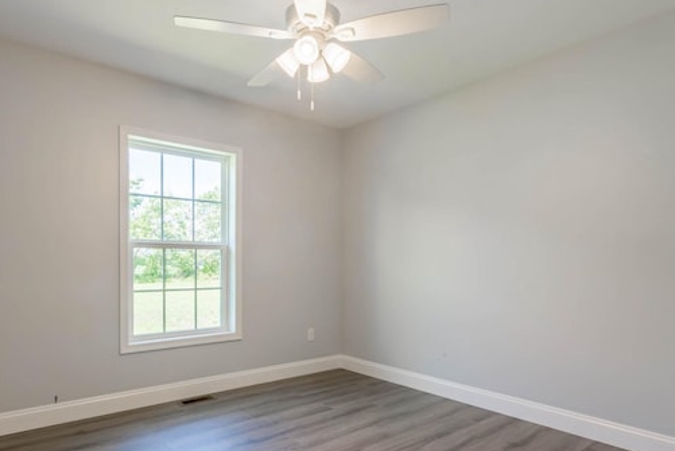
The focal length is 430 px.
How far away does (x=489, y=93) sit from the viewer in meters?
3.45

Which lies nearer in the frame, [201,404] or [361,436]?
[361,436]

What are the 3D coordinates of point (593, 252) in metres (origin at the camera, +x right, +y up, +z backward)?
(1.64, -0.18, -2.85)

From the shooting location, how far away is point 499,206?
334 centimetres

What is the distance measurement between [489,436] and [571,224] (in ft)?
4.92

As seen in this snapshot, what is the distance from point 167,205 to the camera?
3469mm

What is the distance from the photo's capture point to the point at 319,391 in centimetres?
364

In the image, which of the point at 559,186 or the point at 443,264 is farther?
the point at 443,264

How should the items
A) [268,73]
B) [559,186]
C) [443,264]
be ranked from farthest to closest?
1. [443,264]
2. [559,186]
3. [268,73]

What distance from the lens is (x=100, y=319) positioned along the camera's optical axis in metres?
2.99

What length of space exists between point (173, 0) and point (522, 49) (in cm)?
224

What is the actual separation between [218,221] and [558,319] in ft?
9.13

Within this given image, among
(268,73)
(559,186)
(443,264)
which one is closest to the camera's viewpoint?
(268,73)

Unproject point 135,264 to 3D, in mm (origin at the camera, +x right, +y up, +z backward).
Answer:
(-1578, -307, -3247)

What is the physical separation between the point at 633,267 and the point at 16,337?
390 cm

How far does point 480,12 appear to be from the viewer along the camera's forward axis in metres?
2.56

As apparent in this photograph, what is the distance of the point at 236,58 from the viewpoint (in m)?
3.02

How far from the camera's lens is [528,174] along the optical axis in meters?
3.19

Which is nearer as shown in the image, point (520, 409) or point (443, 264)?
point (520, 409)

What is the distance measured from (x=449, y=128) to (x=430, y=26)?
1771mm

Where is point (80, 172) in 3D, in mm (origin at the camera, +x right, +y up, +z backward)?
(-1832, 371, -2964)

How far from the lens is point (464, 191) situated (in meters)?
3.57

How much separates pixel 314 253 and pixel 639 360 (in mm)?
2732
